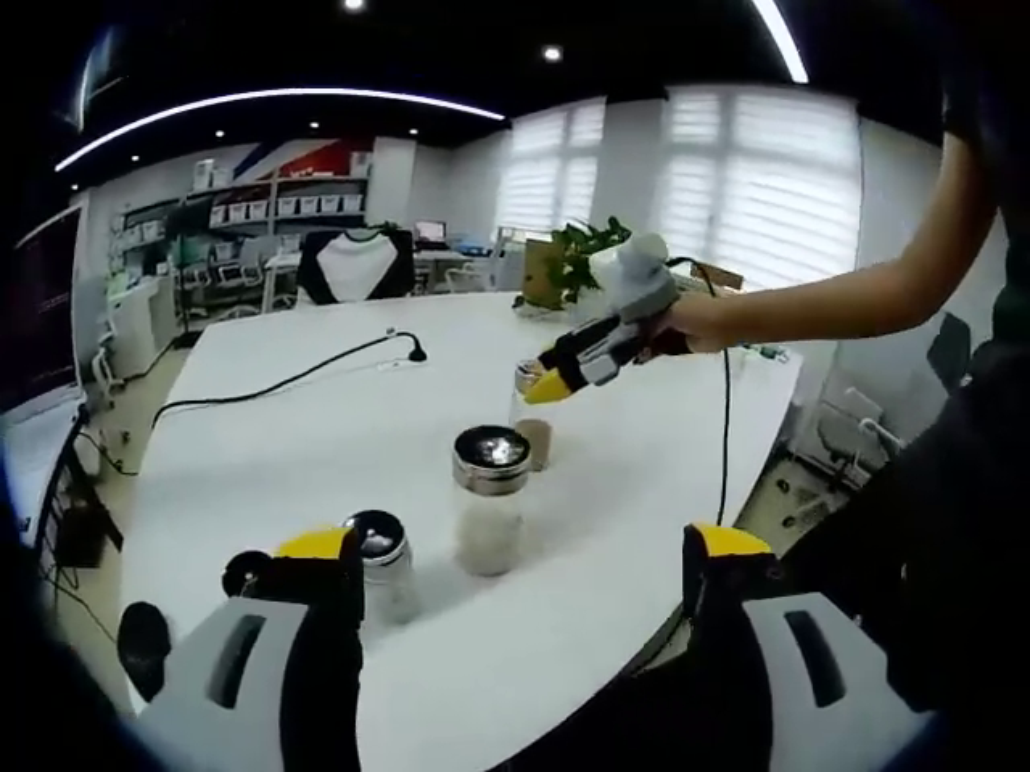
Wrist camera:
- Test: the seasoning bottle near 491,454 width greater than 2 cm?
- Yep.
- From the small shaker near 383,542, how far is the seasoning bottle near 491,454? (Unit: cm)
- About 9.0 cm, straight-line.
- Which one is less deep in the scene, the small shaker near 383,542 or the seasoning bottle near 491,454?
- The small shaker, it seems.
